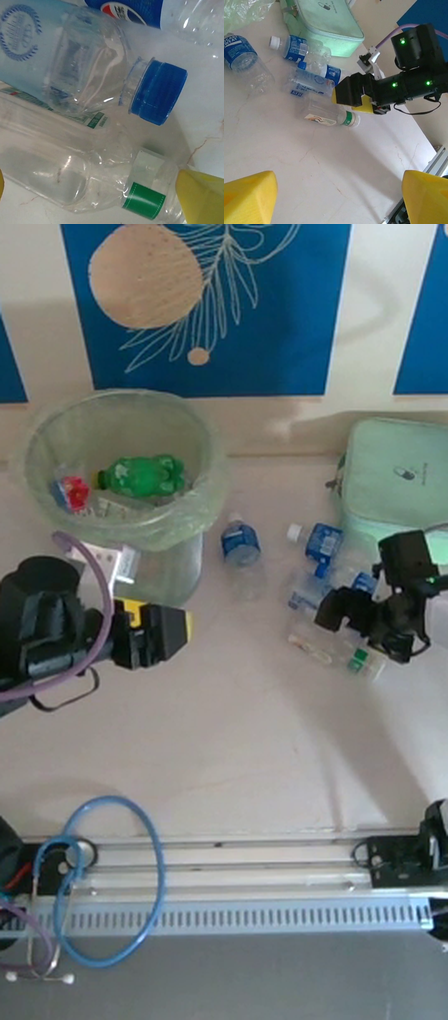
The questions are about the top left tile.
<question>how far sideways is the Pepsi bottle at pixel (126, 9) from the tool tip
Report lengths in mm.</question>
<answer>16 mm right, roughly.</answer>
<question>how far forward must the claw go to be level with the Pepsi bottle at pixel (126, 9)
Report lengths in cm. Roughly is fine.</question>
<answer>Roughly 3 cm ahead of the tips.</answer>
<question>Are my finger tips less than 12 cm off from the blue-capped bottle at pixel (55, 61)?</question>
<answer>Yes</answer>
